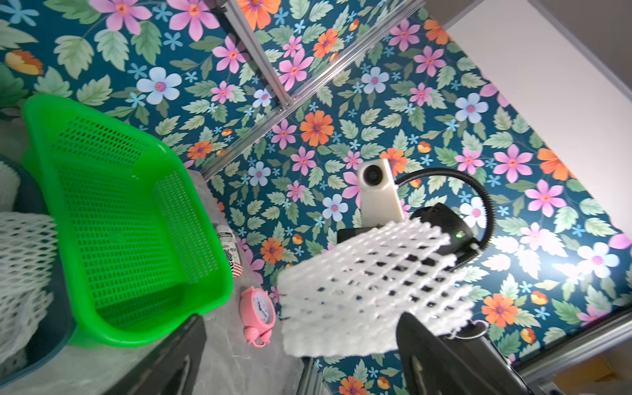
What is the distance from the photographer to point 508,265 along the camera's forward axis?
0.66 meters

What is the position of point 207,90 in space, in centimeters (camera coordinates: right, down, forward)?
(-24.2, -25.2, 54.4)

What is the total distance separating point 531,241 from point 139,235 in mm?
1020

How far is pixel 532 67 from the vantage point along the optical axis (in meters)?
0.69

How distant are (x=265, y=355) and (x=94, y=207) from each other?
0.50 m

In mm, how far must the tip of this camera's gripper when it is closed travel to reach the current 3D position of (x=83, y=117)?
491

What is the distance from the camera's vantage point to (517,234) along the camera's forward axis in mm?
655

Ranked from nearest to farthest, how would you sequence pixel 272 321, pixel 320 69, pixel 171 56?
pixel 171 56 < pixel 272 321 < pixel 320 69

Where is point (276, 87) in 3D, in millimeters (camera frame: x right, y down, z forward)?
(-83, -302, 637)

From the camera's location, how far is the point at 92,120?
380 millimetres

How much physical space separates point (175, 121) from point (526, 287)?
3.526 feet

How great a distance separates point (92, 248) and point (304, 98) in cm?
67.4

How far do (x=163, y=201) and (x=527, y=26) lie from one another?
3.841 ft

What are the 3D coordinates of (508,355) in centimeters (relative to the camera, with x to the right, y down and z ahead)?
(60.8, 43.5, 65.7)

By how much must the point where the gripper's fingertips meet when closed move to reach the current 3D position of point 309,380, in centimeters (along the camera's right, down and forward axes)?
(1.2, 46.3, 57.0)

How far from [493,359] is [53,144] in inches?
29.16

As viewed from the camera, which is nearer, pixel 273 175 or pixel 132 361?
pixel 132 361

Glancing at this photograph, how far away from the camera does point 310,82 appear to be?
2.478 feet

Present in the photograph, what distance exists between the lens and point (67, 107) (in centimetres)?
34.2

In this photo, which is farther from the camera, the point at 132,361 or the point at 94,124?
the point at 94,124

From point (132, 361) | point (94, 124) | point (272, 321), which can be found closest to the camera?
point (132, 361)

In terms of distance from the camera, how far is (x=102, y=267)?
0.35 m

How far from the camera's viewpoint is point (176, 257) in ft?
1.62

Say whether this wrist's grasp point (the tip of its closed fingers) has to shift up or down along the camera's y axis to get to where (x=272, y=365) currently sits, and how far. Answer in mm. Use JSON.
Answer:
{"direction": "down", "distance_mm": 364}

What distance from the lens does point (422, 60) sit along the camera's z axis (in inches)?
28.17

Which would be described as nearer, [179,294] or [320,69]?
[179,294]

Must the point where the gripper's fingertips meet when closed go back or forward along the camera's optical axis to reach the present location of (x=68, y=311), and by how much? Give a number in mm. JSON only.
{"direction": "forward", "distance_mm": 140}
